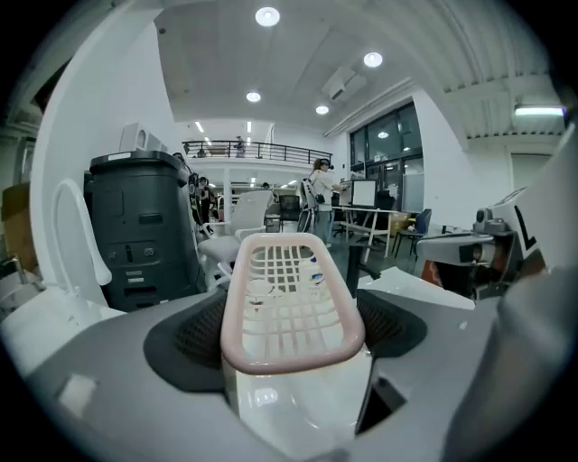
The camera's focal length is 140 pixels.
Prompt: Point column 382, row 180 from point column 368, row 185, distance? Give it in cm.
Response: 350.1 cm

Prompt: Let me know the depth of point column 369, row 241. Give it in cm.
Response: 174.8 cm

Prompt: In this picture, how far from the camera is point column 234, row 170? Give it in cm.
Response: 524.4 cm

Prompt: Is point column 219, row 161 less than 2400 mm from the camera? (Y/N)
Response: N

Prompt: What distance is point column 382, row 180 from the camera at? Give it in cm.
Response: 441.2 cm

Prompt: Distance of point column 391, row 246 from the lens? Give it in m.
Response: 2.372 m

